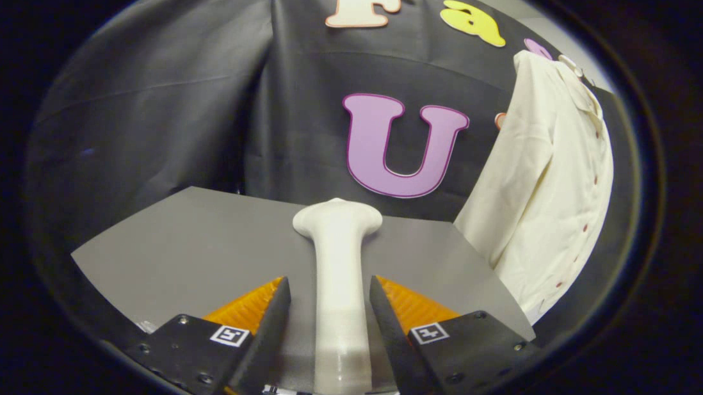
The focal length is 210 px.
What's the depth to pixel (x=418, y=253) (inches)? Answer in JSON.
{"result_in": 10.7}
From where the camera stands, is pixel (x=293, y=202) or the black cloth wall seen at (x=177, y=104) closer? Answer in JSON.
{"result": "black cloth wall seen at (x=177, y=104)"}
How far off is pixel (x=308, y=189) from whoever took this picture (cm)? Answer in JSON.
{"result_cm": 59.4}
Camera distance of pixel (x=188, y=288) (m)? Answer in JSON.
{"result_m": 0.137}
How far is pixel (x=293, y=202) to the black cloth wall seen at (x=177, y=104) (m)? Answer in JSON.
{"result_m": 0.439}
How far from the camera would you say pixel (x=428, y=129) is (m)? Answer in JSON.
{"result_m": 0.479}
